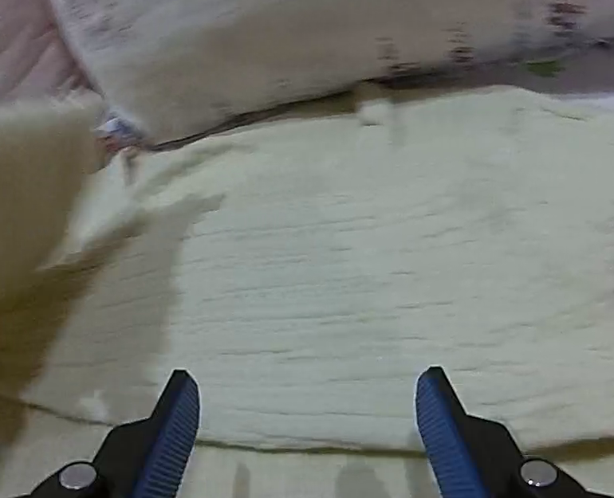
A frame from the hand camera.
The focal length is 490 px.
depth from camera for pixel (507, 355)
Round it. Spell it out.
seventeen centimetres
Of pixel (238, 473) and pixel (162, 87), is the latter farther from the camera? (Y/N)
Y
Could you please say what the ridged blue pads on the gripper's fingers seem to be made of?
They seem to be made of rubber or a flexible plastic.
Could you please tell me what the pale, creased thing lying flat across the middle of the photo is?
A piece of pale fabric.
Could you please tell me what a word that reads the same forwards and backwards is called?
Such a word is called a palindrome.
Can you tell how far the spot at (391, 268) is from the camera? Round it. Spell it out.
twenty-one centimetres
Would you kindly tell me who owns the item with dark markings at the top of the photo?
I'm afraid the photo doesn't show who owns it.
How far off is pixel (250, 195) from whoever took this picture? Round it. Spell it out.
twenty-eight centimetres
